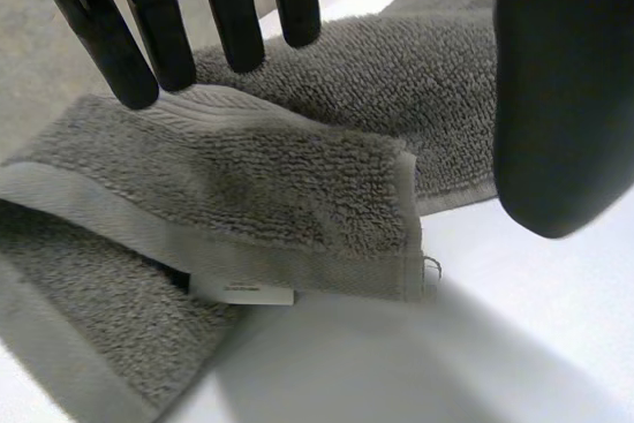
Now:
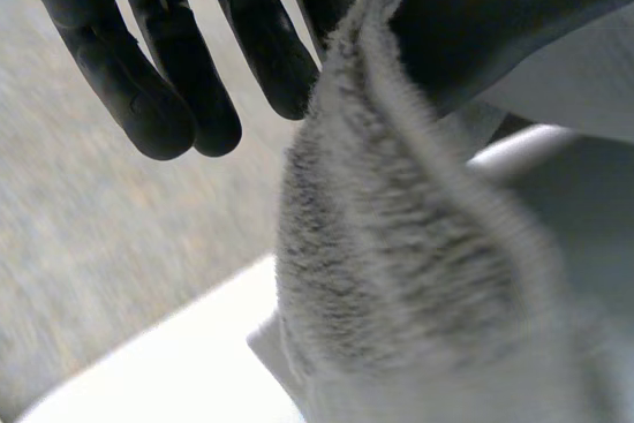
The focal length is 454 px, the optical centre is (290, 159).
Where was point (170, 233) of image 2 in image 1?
[47, 79]
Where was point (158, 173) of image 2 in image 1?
[28, 24]
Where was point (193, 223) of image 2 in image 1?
[68, 70]
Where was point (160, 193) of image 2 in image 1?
[33, 43]
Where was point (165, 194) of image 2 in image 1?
[37, 44]
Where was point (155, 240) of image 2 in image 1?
[34, 86]
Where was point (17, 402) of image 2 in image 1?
out of view
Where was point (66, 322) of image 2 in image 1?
out of view
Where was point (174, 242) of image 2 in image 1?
[53, 87]
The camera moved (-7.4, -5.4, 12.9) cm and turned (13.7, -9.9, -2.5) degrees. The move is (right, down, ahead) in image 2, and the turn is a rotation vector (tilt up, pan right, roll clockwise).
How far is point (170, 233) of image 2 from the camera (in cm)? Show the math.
Match in image 1: (47, 79)
Lens distortion: small
Corrected for the turn = (47, 79) rotated by (-13.7, 9.9, 2.5) degrees = (144, 182)
Disparity in y = 182 - 233 = -51 px
Pixels from centre = 182 - 159 = 23 px
Depth = (focal length * move down - pixels from centre * move ahead) / disparity = (454 * (-5.4) - 23 * 12.9) / (-51) = (-2451.6 - 296.7) / (-51) = -2748.3 / (-51) = 53.9 cm
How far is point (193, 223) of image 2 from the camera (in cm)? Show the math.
Match in image 1: (68, 70)
Lens distortion: small
Corrected for the turn = (68, 70) rotated by (-13.7, 9.9, 2.5) degrees = (163, 175)
Disparity in y = 175 - 223 = -48 px
Pixels from centre = 175 - 159 = 16 px
Depth = (focal length * move down - pixels from centre * move ahead) / disparity = (454 * (-5.4) - 16 * 12.9) / (-48) = (-2451.6 - 206.4) / (-48) = -2658 / (-48) = 55.4 cm
